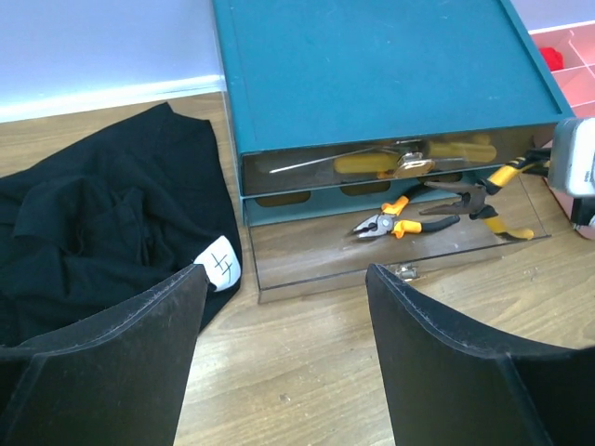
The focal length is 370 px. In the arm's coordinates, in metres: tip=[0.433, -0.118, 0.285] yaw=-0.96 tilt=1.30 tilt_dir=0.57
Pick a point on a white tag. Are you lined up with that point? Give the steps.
White tag: pixel (219, 259)
Spot straight below the gripper: (258, 346)
Offset right in the image ~ -0.044 m
Offset up in the image ~ 0.075 m
Image right, in the arm's axes = (cos(yaw), sin(yaw)) = (cos(-0.96), sin(-0.96)) = (0.574, -0.819)
Image up, in the arm's axes = (-sin(yaw), cos(yaw)) = (0.819, 0.574)
Move = offset right * image right + offset up * image up = -0.044 * (0.574, -0.819) + 0.075 * (0.819, 0.574) = (0.036, 0.079) m
Goal = tip + move = (0.433, -0.118) + (0.036, 0.079) = (0.469, -0.039) m
Distance to move = sqrt(0.036**2 + 0.079**2) = 0.087 m
Lined up (within 0.02 m)? 0.087 >= 0.02, so no
